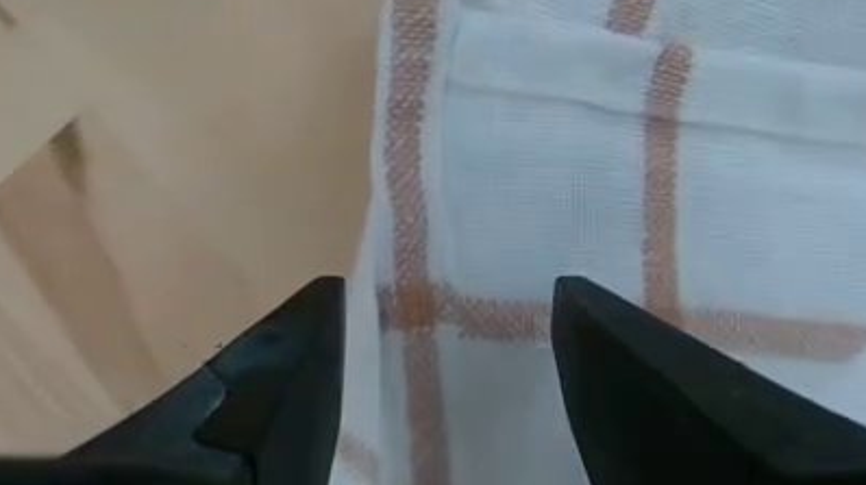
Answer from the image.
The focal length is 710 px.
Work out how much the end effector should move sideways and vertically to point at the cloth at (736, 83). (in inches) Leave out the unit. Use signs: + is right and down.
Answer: (+2.0, -1.1)
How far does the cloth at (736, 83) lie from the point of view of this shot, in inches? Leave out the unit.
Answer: 5.0
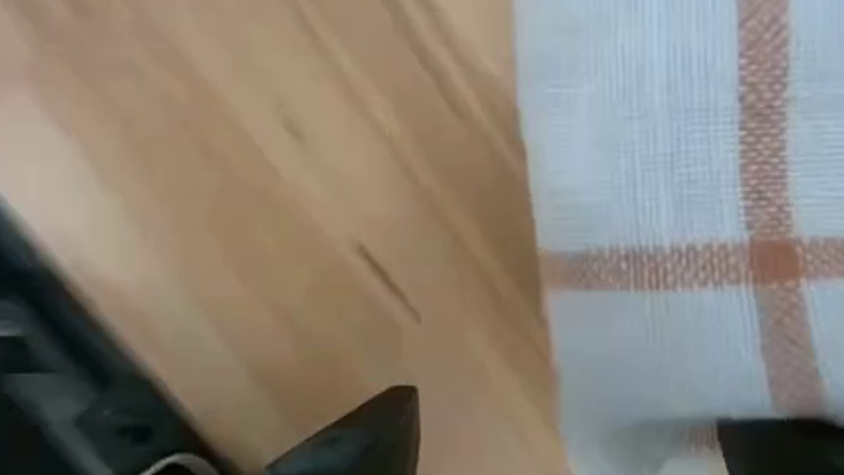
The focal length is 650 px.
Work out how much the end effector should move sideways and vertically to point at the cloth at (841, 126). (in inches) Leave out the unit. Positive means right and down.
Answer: (+1.2, -1.9)
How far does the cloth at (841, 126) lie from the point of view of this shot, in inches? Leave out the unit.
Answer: 3.1
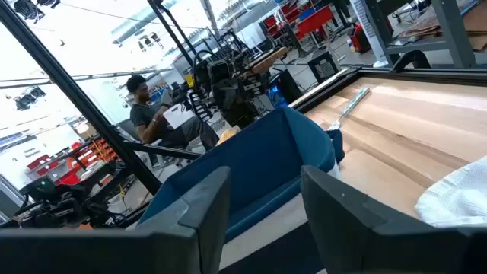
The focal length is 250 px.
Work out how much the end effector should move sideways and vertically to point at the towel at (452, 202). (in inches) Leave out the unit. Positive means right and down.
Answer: (+8.1, +3.8)
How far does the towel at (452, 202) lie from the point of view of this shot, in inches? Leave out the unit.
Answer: 9.9
